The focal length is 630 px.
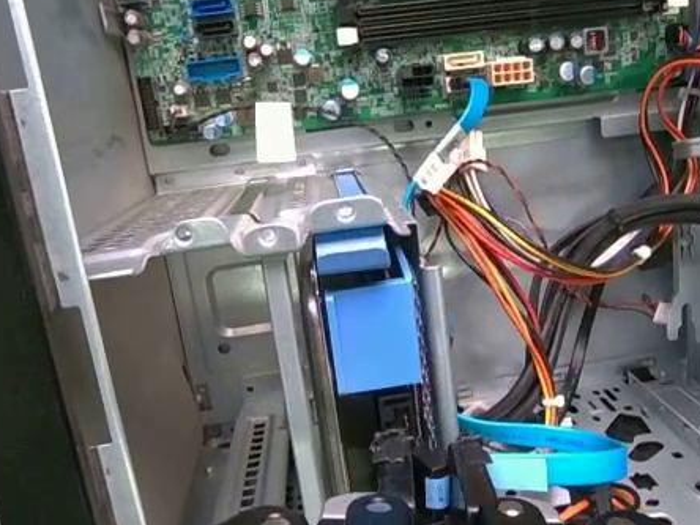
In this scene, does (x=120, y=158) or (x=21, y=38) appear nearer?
(x=21, y=38)

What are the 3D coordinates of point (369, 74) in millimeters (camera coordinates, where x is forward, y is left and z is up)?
(272, -9, 83)

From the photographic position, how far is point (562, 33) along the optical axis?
10.54 inches

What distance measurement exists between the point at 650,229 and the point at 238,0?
7.85 inches

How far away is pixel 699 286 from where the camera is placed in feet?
0.856

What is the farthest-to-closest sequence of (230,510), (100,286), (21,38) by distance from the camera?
(230,510) > (100,286) > (21,38)

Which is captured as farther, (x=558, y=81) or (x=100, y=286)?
(x=558, y=81)

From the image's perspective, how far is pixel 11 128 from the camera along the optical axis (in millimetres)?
125

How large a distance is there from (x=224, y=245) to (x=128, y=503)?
0.209 feet

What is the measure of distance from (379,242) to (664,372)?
25.4 cm

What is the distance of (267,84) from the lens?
0.270m

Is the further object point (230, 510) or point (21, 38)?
point (230, 510)

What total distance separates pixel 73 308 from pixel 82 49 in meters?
0.123

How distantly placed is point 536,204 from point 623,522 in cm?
21.5

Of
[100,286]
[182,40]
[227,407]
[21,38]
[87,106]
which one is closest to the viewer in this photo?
[21,38]

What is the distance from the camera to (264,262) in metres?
0.149

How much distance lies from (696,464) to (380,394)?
0.173 m

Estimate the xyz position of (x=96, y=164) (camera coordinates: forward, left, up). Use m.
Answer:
(0.219, 0.087, 0.034)

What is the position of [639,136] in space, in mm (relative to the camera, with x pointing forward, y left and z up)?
(298, -143, 62)

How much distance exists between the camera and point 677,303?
0.263m

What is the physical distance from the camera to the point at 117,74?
25.6cm

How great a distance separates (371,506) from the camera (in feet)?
0.386

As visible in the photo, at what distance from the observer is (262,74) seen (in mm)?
269
